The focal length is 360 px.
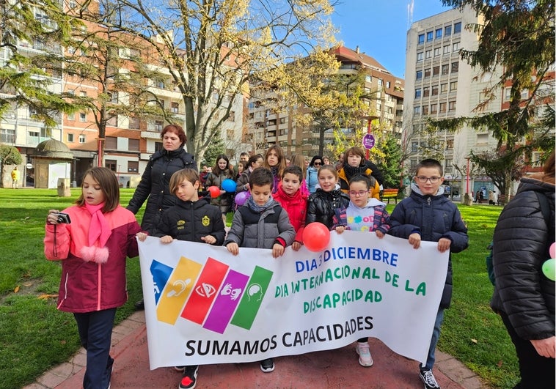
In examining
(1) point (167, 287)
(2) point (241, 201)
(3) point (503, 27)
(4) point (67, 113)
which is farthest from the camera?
(4) point (67, 113)

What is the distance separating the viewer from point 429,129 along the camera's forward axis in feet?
40.2

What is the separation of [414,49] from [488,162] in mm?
59042

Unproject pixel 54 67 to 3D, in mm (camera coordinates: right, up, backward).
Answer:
(-13664, 7763, -21891)

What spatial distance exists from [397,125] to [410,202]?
6555cm

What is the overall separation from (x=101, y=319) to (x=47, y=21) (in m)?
14.5

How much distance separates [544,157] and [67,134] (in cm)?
4743

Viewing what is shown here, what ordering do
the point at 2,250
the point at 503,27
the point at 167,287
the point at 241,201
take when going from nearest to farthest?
the point at 167,287 → the point at 241,201 → the point at 2,250 → the point at 503,27

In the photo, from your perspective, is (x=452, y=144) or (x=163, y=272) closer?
(x=163, y=272)

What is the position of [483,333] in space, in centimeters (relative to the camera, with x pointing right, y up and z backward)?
(213, -144, -371)

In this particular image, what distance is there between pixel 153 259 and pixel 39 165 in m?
32.8

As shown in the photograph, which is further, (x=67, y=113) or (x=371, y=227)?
(x=67, y=113)

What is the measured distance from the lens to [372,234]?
3023 millimetres

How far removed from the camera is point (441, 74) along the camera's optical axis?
57.6 metres

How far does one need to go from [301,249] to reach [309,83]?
1095 centimetres

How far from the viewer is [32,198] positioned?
56.3 feet

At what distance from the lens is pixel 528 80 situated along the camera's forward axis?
1075 cm

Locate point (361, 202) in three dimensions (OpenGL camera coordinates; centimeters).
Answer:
(76, -7, -327)

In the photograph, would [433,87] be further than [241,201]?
Yes

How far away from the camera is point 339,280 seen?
3.06 meters

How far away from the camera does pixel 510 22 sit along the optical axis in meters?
10.1

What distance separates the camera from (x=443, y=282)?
282 cm

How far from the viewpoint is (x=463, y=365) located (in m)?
3.15
